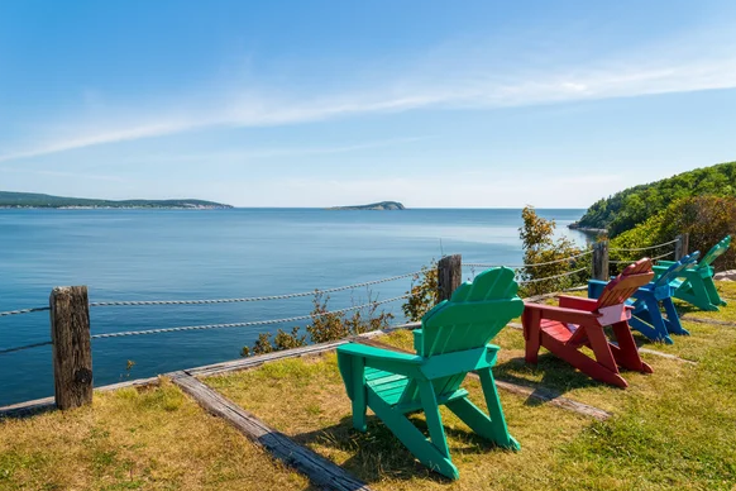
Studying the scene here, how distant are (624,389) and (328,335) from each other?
18.1 feet

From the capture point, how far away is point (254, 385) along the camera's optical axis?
486 centimetres

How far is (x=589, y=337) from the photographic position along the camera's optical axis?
16.4ft

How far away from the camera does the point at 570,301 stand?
540cm

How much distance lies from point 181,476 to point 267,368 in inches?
81.0

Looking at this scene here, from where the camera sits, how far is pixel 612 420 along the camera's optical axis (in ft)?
13.0

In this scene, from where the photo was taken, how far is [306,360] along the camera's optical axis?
18.5ft

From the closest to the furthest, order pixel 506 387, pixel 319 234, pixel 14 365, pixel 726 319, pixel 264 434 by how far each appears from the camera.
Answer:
pixel 264 434 → pixel 506 387 → pixel 726 319 → pixel 14 365 → pixel 319 234

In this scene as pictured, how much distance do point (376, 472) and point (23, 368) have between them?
41.3ft

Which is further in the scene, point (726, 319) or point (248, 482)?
point (726, 319)

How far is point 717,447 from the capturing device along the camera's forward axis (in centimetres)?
357

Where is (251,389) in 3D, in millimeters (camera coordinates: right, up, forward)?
(-1095, -1345, 4752)

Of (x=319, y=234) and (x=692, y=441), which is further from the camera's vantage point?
(x=319, y=234)

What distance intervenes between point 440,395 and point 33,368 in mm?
12556

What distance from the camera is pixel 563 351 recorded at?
528 cm

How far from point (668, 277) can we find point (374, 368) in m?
4.65

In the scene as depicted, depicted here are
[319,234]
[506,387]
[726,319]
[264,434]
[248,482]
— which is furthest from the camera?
[319,234]

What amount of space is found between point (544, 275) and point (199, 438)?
34.4 ft

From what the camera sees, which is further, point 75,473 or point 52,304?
point 52,304

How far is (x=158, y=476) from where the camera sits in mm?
3208

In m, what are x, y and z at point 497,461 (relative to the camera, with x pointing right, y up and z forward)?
(0.86, -1.44, 3.39)

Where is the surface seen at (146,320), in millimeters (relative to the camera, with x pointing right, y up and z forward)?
(-7418, -2520, 16947)

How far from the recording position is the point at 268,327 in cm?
1631
